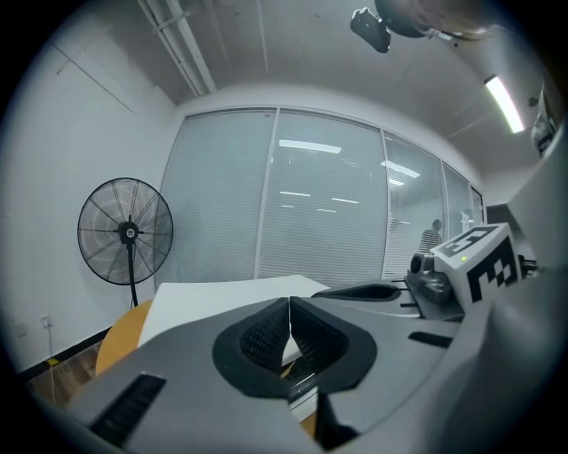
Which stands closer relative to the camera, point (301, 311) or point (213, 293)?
point (301, 311)

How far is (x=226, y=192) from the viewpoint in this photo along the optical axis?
1.02 metres

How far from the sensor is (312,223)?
3.279 ft

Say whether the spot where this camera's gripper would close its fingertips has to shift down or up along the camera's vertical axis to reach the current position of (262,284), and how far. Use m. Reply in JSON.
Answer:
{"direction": "down", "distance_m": 0.099}

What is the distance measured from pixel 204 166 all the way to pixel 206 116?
25.70 inches

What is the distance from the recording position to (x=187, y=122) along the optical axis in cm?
105.4

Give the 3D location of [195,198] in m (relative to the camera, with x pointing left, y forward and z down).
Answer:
(0.779, 1.016, -0.262)

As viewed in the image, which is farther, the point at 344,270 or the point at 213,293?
the point at 344,270

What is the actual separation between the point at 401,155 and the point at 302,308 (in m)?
1.73

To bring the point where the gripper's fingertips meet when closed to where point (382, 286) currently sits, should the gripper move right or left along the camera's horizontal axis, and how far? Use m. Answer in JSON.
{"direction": "right", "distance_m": 0.097}

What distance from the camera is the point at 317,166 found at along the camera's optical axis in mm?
1020

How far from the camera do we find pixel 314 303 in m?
0.09

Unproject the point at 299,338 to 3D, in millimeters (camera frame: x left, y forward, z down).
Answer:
(-10, 84, 84)

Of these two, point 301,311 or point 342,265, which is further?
point 342,265

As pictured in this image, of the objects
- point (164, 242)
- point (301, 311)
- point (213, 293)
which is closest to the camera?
point (301, 311)

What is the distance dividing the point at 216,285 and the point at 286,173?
3.107 feet

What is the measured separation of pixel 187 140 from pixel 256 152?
80.0 cm

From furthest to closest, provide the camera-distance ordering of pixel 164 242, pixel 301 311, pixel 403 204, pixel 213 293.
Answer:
1. pixel 403 204
2. pixel 164 242
3. pixel 213 293
4. pixel 301 311

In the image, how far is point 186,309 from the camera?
170 mm

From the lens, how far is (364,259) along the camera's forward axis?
987 mm

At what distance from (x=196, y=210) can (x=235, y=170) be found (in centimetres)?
47.5

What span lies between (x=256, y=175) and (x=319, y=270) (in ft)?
2.95

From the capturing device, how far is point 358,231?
3.270 feet

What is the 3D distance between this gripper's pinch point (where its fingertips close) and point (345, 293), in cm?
7.0

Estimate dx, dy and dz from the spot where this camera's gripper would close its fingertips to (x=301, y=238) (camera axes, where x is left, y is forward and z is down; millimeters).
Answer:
(-109, 885, 20)

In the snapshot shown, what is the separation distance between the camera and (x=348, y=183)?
101.4cm

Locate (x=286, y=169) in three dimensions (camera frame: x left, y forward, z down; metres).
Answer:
(-0.004, 1.018, -0.470)
